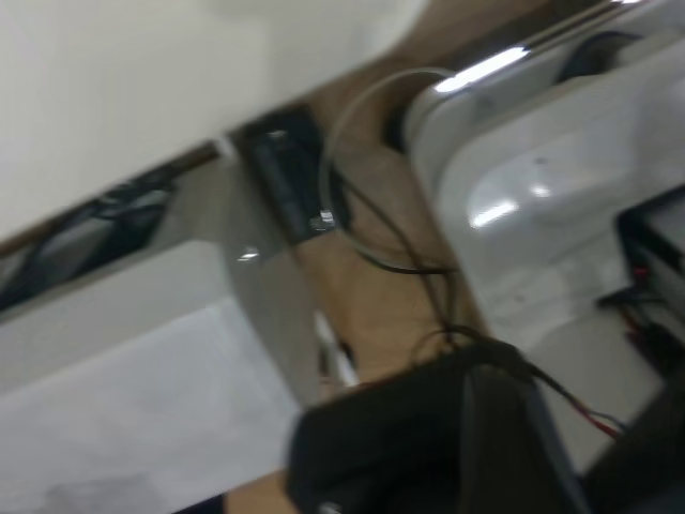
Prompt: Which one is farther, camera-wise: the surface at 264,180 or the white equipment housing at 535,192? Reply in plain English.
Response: Measured from the camera, the farther of the surface at 264,180 and the white equipment housing at 535,192 is the surface at 264,180.

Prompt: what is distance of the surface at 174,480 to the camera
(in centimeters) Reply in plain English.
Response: The surface at 174,480 lies at roughly 88.6 cm from the camera.

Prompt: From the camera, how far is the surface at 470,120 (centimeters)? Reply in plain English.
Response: The surface at 470,120 sits 80.4 cm from the camera.

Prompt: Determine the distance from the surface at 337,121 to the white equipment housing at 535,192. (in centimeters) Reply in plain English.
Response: The distance from the surface at 337,121 to the white equipment housing at 535,192 is 54.1 cm.

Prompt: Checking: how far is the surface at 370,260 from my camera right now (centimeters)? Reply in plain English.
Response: Looking through the camera, the surface at 370,260 is about 131.7 cm away.

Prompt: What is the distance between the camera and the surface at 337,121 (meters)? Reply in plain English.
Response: The surface at 337,121 sits 1.169 m from the camera.

